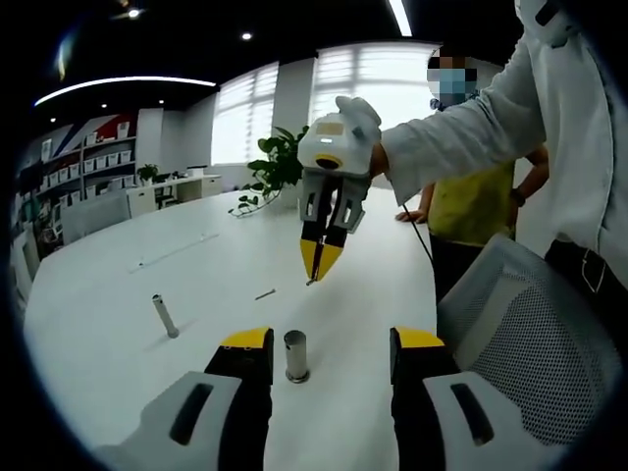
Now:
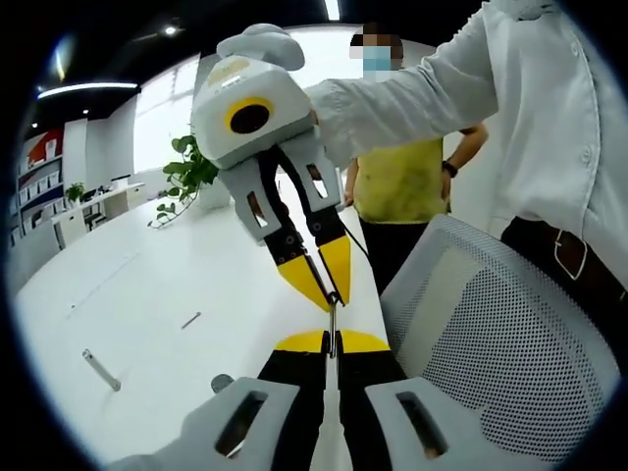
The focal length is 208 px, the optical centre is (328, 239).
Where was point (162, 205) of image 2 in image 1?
[244, 197]
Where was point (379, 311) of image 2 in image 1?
[435, 314]
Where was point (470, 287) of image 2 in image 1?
[516, 301]
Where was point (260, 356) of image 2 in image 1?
[323, 333]
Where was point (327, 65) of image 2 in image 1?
[404, 81]
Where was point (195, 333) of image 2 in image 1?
[267, 305]
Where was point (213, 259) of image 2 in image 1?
[291, 250]
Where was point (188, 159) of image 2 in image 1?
[273, 159]
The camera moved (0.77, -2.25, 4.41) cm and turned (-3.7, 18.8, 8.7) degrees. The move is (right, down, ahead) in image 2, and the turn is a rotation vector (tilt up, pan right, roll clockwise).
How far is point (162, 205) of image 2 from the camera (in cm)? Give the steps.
Match in image 1: (244, 197)
Lens distortion: too large to triangulate
Depth ≈ 53.9 cm
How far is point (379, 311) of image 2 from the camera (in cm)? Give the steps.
Match in image 1: (435, 314)
Lens distortion: too large to triangulate
Depth ≈ 28.2 cm
